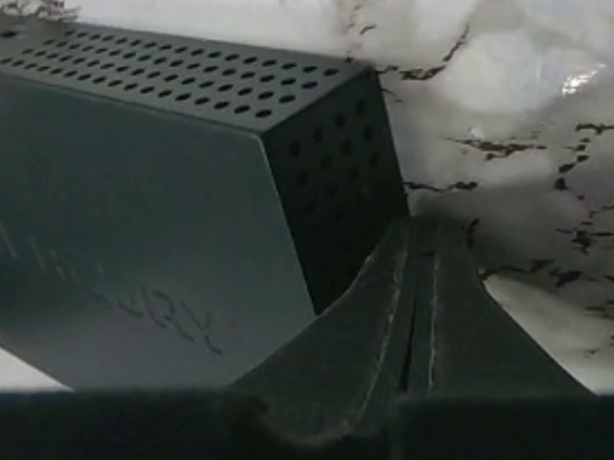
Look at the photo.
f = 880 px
what is distance of the switch seen at (123, 187) to the camera
Roughly is fine. 17 centimeters
Please report the distance between the lens and pixel (116, 412). Roughly is fine. 4 centimeters
So how far away from us is pixel (256, 201) in this picture? Roughly is fine. 14 centimeters
Give me the range from the camera to pixel (563, 201). Roughly is fine. 13 centimeters
Which is farther away in this picture, pixel (27, 5) or pixel (170, 76)? pixel (27, 5)
Determine whether pixel (352, 90) is positioned at a distance of less than 20 centimeters from the camera. yes
